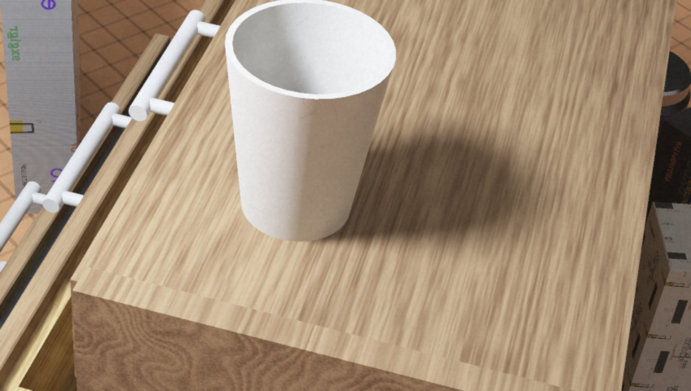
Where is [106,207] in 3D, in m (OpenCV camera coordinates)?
(-0.141, 0.007, 0.833)

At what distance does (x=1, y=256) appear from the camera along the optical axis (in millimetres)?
1149

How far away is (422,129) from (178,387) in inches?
7.41

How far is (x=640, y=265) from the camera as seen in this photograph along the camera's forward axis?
3.355 feet

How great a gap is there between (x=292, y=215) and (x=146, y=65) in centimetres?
45.9

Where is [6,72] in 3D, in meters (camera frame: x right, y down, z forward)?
(-0.261, -0.095, 1.091)

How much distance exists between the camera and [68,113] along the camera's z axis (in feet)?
3.691

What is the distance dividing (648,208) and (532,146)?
15.87 inches

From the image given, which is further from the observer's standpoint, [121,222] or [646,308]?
[646,308]

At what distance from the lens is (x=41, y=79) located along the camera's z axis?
1100 millimetres

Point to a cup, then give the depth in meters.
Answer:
(299, 131), 0.603 meters

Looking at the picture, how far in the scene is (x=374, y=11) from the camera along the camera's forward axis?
80.7cm

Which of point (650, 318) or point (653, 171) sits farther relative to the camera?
point (653, 171)

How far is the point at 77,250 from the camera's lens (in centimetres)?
79.8

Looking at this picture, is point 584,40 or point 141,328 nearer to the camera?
point 141,328

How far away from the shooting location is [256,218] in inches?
25.84

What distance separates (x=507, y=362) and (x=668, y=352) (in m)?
0.423

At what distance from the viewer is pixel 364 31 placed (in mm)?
639
